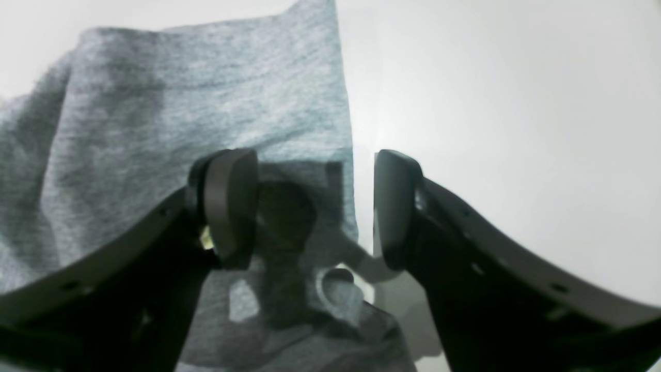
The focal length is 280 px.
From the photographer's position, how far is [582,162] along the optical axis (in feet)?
0.406

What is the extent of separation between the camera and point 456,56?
0.123 metres

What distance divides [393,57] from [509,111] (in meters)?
0.057

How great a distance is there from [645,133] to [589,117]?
26 millimetres

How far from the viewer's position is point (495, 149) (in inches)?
4.96

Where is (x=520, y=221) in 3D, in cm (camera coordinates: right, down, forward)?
(8.5, 1.6, 12.6)

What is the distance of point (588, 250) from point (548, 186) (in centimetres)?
3.5

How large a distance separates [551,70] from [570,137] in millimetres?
31

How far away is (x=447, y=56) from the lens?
0.404ft

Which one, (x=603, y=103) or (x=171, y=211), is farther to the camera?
(x=603, y=103)

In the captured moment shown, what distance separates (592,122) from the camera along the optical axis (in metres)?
0.123

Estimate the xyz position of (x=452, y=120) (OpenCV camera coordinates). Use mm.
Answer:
(54, -29, 125)

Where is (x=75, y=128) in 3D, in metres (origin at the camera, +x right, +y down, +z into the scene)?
(-0.098, -0.022, 0.107)

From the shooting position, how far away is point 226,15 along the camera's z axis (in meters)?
0.123

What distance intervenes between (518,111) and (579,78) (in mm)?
29

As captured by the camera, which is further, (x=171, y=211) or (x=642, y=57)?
(x=642, y=57)

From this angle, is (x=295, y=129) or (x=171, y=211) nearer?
(x=171, y=211)

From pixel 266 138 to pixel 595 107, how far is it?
143mm

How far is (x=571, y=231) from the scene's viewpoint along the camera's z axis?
12.6 cm

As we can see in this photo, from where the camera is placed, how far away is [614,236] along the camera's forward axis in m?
0.125

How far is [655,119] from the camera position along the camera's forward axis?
0.121m
